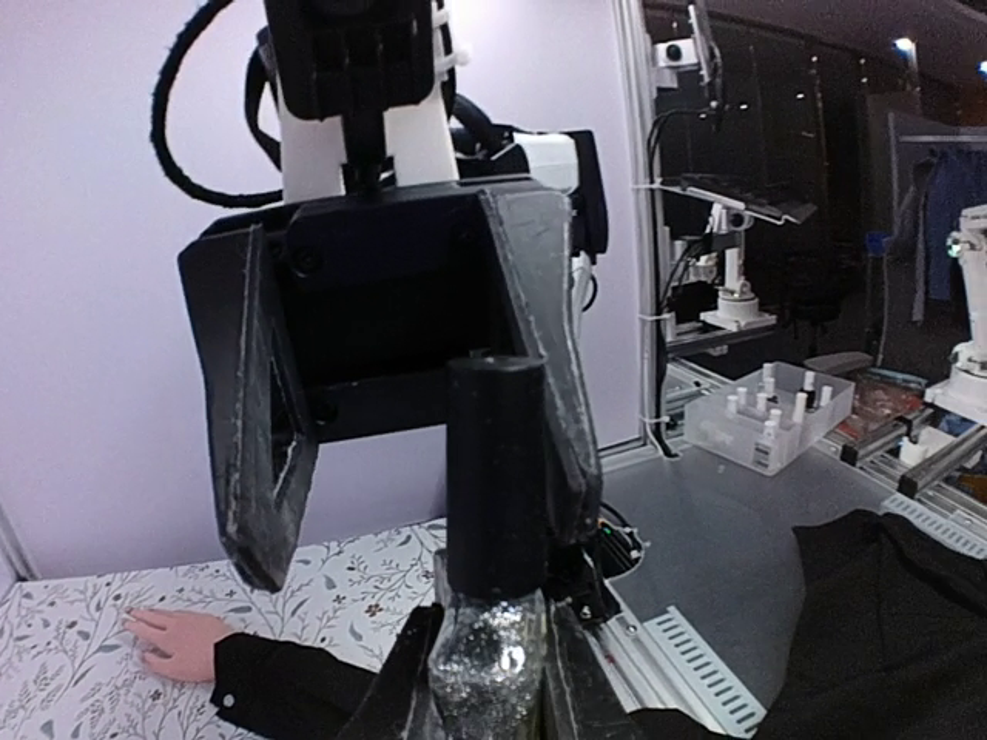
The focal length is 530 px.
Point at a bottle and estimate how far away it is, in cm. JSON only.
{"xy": [491, 646], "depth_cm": 6.7}
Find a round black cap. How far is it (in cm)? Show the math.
Location: (495, 432)
Endpoints: (448, 479), (545, 479)
Span in pixels = 545 - 448 = 97 px
Physical span ≈ 1.4 cm
Depth = focal length · physical span / span in pixels = 530 · 1.4 / 97 = 7.6 cm
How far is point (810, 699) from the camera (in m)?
0.281
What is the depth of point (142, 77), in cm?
47.1
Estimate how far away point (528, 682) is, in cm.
6.5
